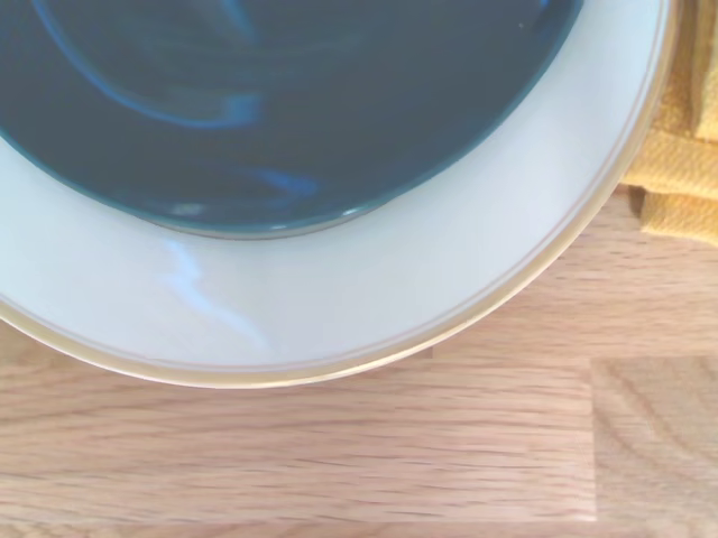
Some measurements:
Prompt: Along the viewing direction, how far away is the spot at pixel (702,211)? No need to be exact. Use a full sentence.
Response: The spot at pixel (702,211) appears at a camera distance of 20 centimetres.

Prompt: Looking at this photo, what's the depth of the spot at pixel (244,175)? No need to be exact. Use a full sentence.
Response: In this image, the depth of the spot at pixel (244,175) is roughly 20 centimetres.

Prompt: Depth of the spot at pixel (172,348) from the viewer? No need to be exact. Use a full sentence.
Response: The spot at pixel (172,348) lies at roughly 20 centimetres from the camera.

Prompt: At what distance from the camera does the spot at pixel (419,408) appear? No need to be exact. Use a full sentence.
Response: Looking through the camera, the spot at pixel (419,408) is about 21 centimetres away.

Prompt: Distance between the spot at pixel (702,211) and the spot at pixel (419,408) please
No need to be exact. Use a full sentence.
Response: Measured point to point, the spot at pixel (702,211) and the spot at pixel (419,408) are 10 centimetres apart.

Prompt: Depth to the spot at pixel (690,504), please. No need to be exact. Use a full sentence.
Response: The camera depth at the spot at pixel (690,504) is 21 centimetres.

Prompt: Find the distance between the spot at pixel (310,74) and the camera. No need to be exact. Use a full sentence.
Response: The depth of the spot at pixel (310,74) is 21 centimetres.

